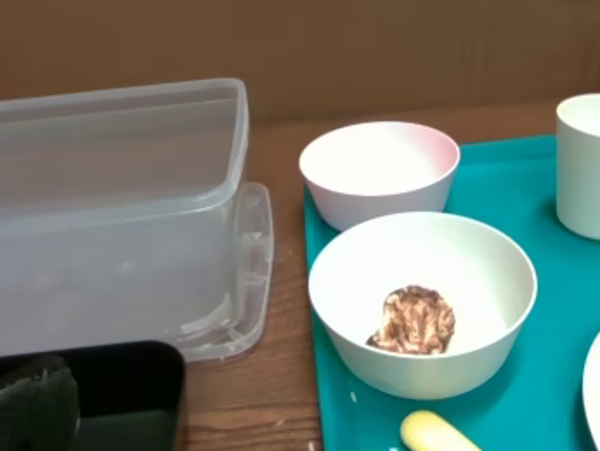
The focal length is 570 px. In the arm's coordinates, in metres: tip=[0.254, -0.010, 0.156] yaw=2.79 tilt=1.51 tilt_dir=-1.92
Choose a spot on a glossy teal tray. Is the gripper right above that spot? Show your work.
Glossy teal tray: pixel (521, 415)
Going straight down, the gripper lands: below the picture
Offset right in the picture ≈ 0.078 m
Offset up in the picture ≈ 0.118 m
Picture right, in the arm's axes = (cos(yaw), sin(yaw)) = (cos(2.79), sin(2.79)) = (-0.939, 0.344)
Picture up, in the arm's axes = (-sin(yaw), cos(yaw)) = (-0.344, -0.939)
Move = offset right × picture right + offset up × picture up = 0.078 × (-0.939, 0.344) + 0.118 × (-0.344, -0.939) = (-0.114, -0.084) m
New position = tip + move = (0.254, -0.010) + (-0.114, -0.084) = (0.140, -0.094) m
Length of the move = √((-0.114)² + (-0.084)²) = 0.142 m
Lined up (within 0.02 m)? 0.142 ≥ 0.02, so no
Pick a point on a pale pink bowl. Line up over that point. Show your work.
Pale pink bowl: pixel (377, 167)
Going straight down, the gripper lands: below the picture
Offset right in the picture ≈ 0.019 m
Offset up in the picture ≈ 0.351 m
Picture right, in the arm's axes = (cos(yaw), sin(yaw)) = (cos(2.79), sin(2.79)) = (-0.939, 0.344)
Picture up, in the arm's axes = (-sin(yaw), cos(yaw)) = (-0.344, -0.939)
Move = offset right × picture right + offset up × picture up = 0.019 × (-0.939, 0.344) + 0.351 × (-0.344, -0.939) = (-0.139, -0.323) m
New position = tip + move = (0.254, -0.010) + (-0.139, -0.323) = (0.115, -0.333) m
Length of the move = √((-0.139)² + (-0.323)²) = 0.352 m
Lined up to begin with (within 0.02 m)? 0.352 ≥ 0.02, so no
